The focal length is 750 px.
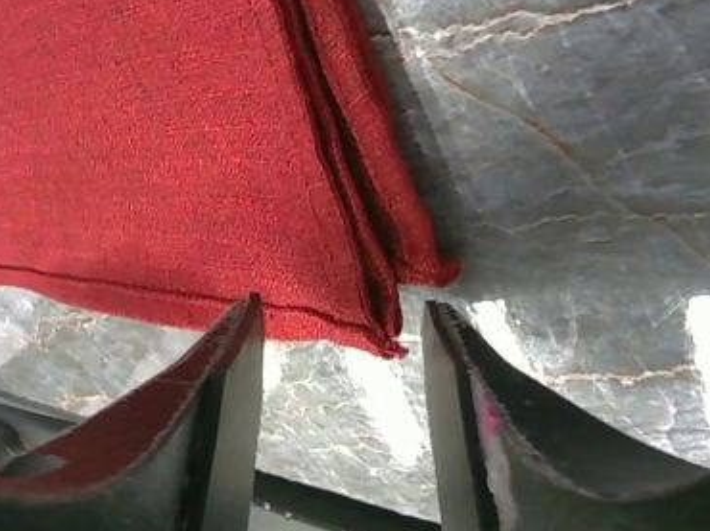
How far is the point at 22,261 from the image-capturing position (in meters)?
0.261

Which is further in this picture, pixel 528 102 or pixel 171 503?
pixel 528 102

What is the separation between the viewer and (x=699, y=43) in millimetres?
96

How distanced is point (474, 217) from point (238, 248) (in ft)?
0.204

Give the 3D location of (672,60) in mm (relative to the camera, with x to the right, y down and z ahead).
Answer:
(43, -28, 100)

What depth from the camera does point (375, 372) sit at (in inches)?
7.45

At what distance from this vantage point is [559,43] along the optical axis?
0.352 feet

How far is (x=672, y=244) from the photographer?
0.118 m

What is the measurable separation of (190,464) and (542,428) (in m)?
0.038

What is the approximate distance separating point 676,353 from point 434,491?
0.096 metres

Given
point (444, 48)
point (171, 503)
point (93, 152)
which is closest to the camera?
point (171, 503)

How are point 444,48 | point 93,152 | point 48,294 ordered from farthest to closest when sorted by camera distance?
point 48,294 > point 93,152 > point 444,48

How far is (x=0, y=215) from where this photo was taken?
0.249 metres

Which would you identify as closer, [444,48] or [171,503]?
[171,503]

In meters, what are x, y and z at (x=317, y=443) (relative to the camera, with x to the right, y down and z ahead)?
(-0.011, 0.054, 0.231)

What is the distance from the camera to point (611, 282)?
13.0cm

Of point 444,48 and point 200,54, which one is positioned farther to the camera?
point 200,54

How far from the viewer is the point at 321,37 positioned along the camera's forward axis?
0.125 metres

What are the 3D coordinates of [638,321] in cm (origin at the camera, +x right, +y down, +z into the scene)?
(4.9, 1.0, 13.2)

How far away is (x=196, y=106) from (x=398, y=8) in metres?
0.055

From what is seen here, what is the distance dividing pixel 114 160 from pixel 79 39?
0.108ft

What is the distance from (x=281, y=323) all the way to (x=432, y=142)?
68 mm

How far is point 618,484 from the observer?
6.5cm
